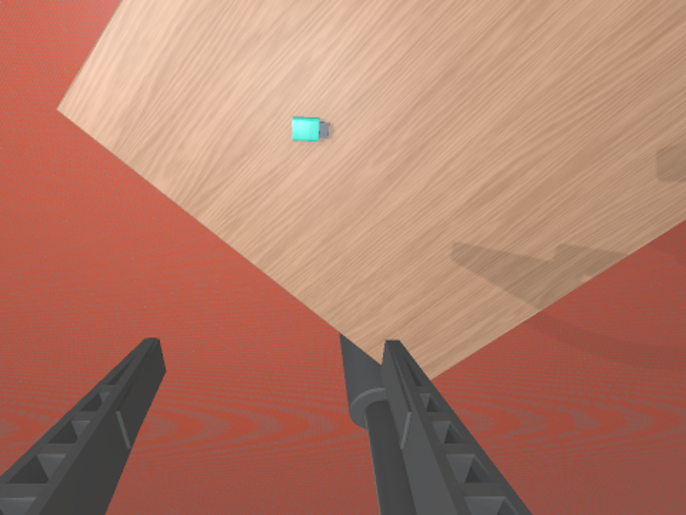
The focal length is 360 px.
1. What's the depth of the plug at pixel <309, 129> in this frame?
32.8 cm or so.
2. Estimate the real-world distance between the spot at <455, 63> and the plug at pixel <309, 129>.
13.7 cm or so.
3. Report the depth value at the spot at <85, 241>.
Roughly 132.8 cm.
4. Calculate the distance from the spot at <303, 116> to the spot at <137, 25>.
Looks like 15.4 cm.
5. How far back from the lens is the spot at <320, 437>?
The camera is 201.9 cm from the spot at <320, 437>.
